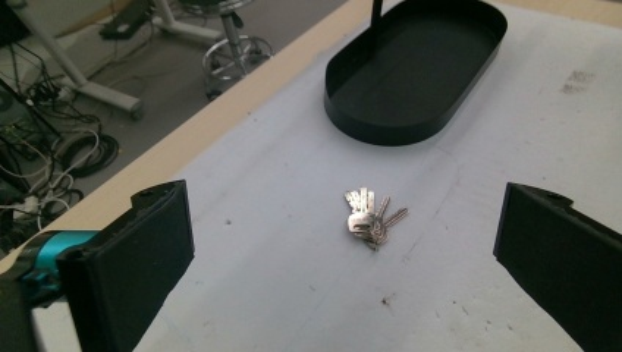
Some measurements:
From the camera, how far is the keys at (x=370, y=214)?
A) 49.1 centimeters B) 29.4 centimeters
B) 29.4 centimeters
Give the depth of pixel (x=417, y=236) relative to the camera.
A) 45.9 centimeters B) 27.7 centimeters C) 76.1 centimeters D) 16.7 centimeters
B) 27.7 centimeters
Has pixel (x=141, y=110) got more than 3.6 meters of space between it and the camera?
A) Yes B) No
B) No
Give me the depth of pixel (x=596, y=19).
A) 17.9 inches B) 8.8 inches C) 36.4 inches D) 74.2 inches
A) 17.9 inches
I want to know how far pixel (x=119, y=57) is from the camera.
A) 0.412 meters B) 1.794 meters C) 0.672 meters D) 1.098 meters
B) 1.794 meters
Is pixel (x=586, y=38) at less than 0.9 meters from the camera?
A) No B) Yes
B) Yes
